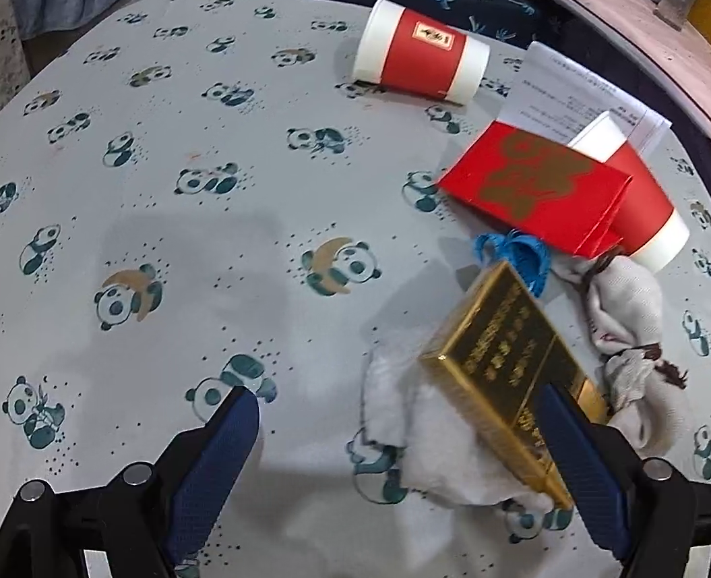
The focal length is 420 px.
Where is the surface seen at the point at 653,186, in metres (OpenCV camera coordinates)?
(0.161, -0.055, 0.178)

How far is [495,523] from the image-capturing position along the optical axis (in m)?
0.140

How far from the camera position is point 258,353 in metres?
0.167

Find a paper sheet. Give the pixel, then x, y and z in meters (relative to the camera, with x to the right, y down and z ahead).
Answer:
[575, 94], at (0.138, -0.124, 0.216)

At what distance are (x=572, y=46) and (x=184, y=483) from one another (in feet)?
2.939

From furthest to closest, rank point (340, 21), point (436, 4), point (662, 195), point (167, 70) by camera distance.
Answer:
point (436, 4), point (340, 21), point (167, 70), point (662, 195)

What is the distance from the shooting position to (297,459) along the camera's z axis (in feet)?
0.484

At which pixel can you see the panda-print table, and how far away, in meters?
(137, 158), 0.215 meters

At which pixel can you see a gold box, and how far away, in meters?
(505,357), 0.136 meters

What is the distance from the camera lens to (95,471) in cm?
13.0

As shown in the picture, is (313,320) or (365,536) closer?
(365,536)

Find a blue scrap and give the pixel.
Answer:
(519, 253)

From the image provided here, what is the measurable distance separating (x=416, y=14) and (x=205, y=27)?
205 millimetres

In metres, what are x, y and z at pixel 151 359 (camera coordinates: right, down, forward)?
(-0.086, 0.030, 0.158)

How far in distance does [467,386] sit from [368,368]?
5.5 cm

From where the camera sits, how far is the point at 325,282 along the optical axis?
18.9 centimetres

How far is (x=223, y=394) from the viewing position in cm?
15.7

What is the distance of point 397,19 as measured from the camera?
23.3 cm

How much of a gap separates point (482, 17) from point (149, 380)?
0.706 m

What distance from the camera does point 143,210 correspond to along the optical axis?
0.195 metres

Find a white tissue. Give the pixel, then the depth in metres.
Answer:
(428,442), 0.125 metres

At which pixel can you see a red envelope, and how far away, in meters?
(536,186), 0.181 meters

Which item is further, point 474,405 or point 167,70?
point 167,70
